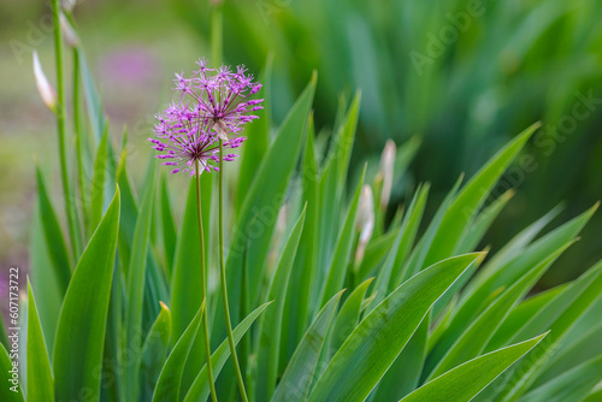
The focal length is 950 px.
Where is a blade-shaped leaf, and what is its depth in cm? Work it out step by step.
Position in the image: (473, 199)
Opposite edges: (424, 265), (536, 123)
Apparent size = √((536 - 424)² + (265 - 123)²) = 181 px
Actual size ≈ 14.4 cm
Distance from the camera = focal length · actual size / apparent size = 950 · 14.4 / 181 = 75.6 cm
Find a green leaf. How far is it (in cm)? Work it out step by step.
Position in the image: (265, 205)
Opposite edges: (217, 337), (313, 77)
Apparent size = √((313 - 217)² + (337 - 77)²) = 277 px
Actual size ≈ 22.2 cm
Distance from the camera = focal length · actual size / apparent size = 950 · 22.2 / 277 = 76.1 cm
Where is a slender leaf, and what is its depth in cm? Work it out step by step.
Position in the image: (342, 249)
Opposite edges: (323, 306), (365, 167)
Apparent size = √((365 - 323)² + (306 - 167)²) = 145 px
Actual size ≈ 10.9 cm
Distance from the camera = focal length · actual size / apparent size = 950 · 10.9 / 145 = 71.4 cm
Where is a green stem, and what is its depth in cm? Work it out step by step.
Position in the image: (78, 131)
Opposite edges: (74, 47), (83, 230)
Apparent size = √((83 - 74)² + (230 - 47)²) = 183 px
Actual size ≈ 14.8 cm
Distance from the camera = focal length · actual size / apparent size = 950 · 14.8 / 183 = 76.8 cm
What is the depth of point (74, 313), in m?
0.656
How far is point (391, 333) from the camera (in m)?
0.627
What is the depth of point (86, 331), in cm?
66.4
